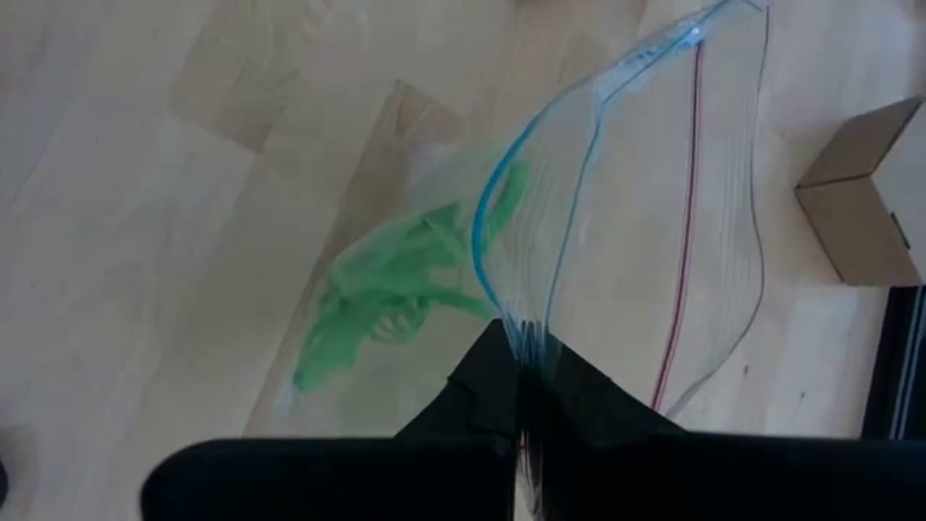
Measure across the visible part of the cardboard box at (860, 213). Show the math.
True span ≈ 13.8 cm
Edge pixels: (860, 116), (860, 284)
Apparent span = 284 - 116 = 168 px
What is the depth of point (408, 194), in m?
0.243
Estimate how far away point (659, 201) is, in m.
0.314
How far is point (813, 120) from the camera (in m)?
0.385
